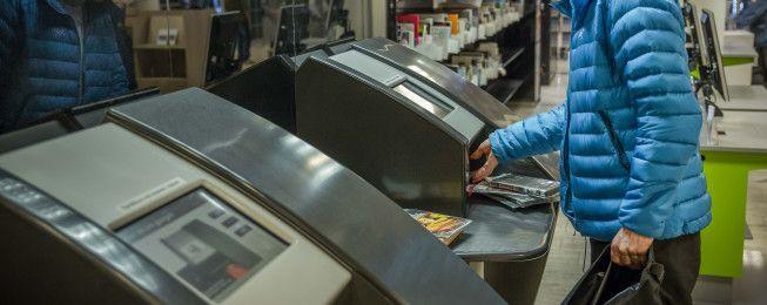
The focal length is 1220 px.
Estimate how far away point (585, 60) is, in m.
3.367
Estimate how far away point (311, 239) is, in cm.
237.6
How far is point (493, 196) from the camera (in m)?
3.539
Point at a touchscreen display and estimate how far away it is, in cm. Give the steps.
Location: (203, 243)
Edge pixels: (123, 226), (273, 258)
Apparent size = √((273 − 123)² + (258 − 226)²) = 153 px
True size ≈ 28.5 cm
Depth = focal length × true size ÷ apparent size = 1220 × 28.5 ÷ 153 = 227.3 cm
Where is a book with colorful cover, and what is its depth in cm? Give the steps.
Location: (439, 224)
Edge pixels: (405, 211), (462, 231)
Apparent size = √((462 − 405)² + (231 − 211)²) = 60 px
True size ≈ 15.6 cm
Depth = focal length × true size ÷ apparent size = 1220 × 15.6 ÷ 60 = 317.2 cm
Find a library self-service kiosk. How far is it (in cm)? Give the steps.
Location: (399, 121)
Edge pixels: (296, 76), (552, 177)
Apparent size = √((552 − 296)² + (177 − 76)²) = 275 px
True size ≈ 75.8 cm
Depth = focal length × true size ÷ apparent size = 1220 × 75.8 ÷ 275 = 336.3 cm
